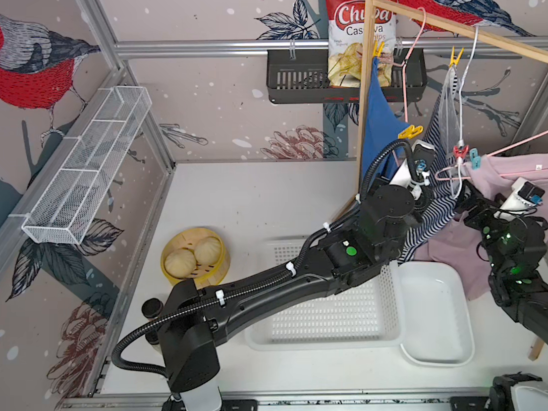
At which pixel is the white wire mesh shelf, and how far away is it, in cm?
(61, 213), 70.8 cm
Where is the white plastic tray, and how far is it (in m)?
(433, 324), 0.879 m
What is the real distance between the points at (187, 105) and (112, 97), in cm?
24.5
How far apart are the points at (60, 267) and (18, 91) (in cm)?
36.6
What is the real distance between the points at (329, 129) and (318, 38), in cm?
31.1
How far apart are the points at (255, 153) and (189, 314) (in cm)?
88.4
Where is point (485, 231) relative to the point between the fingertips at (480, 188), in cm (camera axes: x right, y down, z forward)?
-3.1, 8.7, -9.0
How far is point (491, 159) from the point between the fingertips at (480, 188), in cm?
15.9
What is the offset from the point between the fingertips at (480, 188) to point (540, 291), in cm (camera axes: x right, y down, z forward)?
1.3, 17.6, -20.0
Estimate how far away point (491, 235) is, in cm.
70.8
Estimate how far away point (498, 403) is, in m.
0.666
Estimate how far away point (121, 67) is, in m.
0.968
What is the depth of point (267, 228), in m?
1.065
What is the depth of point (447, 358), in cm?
82.5
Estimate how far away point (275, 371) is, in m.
0.843
